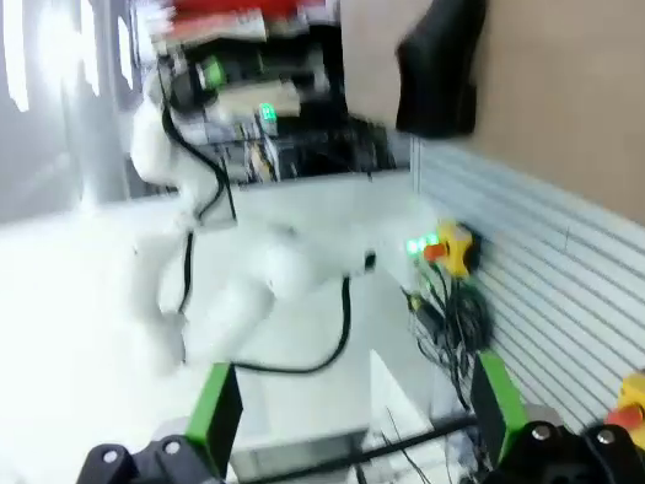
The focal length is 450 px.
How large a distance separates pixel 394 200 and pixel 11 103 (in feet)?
10.475

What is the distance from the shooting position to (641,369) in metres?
0.454

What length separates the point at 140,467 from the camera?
94 mm

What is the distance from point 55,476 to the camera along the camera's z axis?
4.746ft

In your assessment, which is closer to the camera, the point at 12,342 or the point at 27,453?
the point at 12,342

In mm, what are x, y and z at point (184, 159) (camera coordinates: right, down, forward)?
(-271, -162, 837)

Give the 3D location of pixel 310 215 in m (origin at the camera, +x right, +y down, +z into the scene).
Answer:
(-0.035, -0.074, 1.254)

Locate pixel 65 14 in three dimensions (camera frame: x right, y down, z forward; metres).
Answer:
(-2.657, -2.303, 3.590)

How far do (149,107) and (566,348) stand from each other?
2.784 feet

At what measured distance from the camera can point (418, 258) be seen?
36.21 inches

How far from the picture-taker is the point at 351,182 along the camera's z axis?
126.2cm

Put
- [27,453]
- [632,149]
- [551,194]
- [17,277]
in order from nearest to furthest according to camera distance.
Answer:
[632,149]
[551,194]
[17,277]
[27,453]

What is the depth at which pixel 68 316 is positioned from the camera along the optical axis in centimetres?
127.1

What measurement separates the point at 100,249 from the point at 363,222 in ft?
2.674

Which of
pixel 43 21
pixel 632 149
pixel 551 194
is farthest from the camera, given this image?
pixel 43 21

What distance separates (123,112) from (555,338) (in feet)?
18.950

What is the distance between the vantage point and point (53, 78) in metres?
3.399

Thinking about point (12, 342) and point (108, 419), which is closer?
point (12, 342)

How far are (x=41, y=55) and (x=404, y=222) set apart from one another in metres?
3.839

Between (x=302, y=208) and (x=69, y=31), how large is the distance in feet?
13.123

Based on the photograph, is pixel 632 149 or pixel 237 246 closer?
pixel 632 149

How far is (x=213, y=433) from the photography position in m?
0.112

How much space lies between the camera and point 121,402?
4.562 ft
